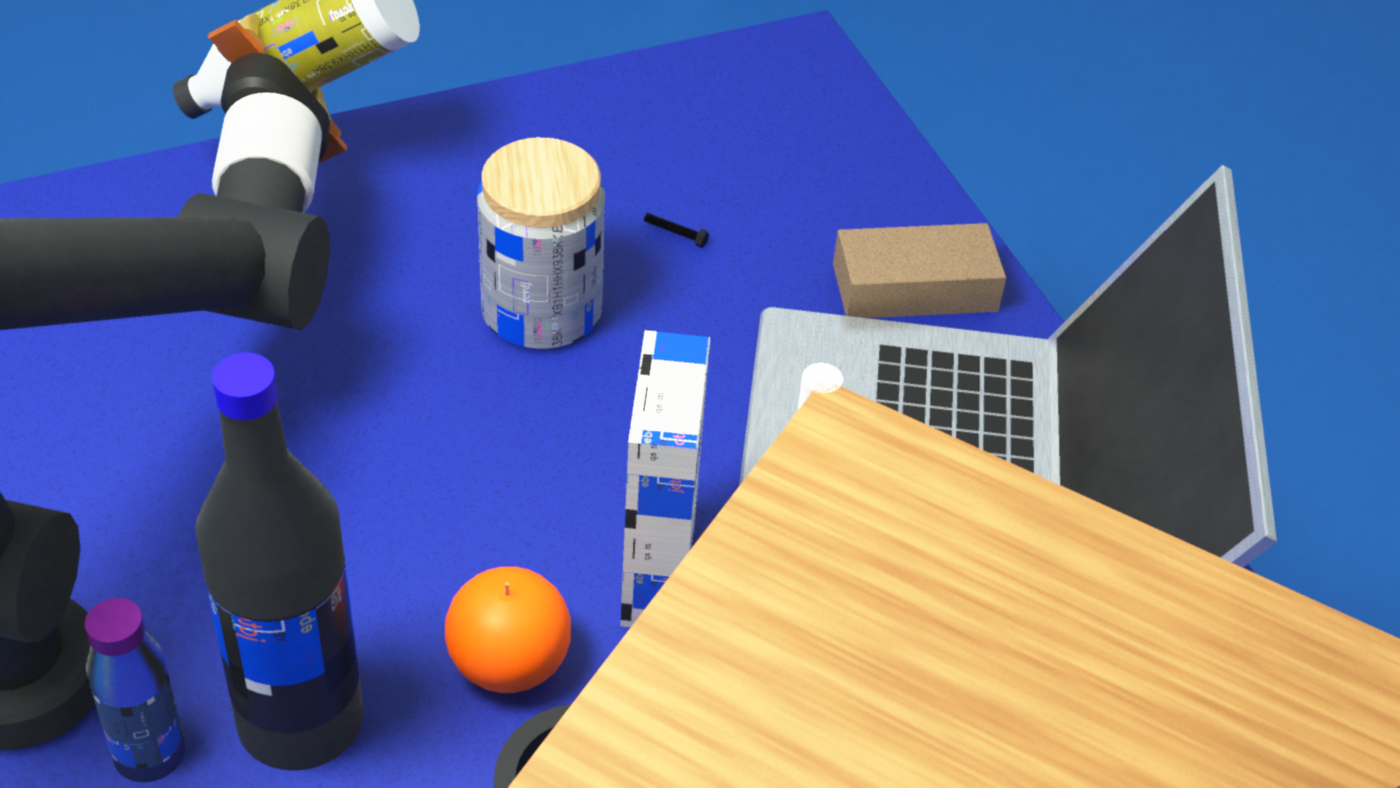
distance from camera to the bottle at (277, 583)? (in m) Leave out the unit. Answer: 1.02
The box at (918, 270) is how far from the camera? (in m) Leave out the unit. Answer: 1.43
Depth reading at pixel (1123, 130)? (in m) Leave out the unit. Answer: 2.82
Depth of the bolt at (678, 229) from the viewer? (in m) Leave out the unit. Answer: 1.49
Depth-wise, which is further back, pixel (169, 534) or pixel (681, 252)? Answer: pixel (681, 252)
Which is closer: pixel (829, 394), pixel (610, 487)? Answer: pixel (829, 394)
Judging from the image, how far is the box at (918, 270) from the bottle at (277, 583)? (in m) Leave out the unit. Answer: 0.59
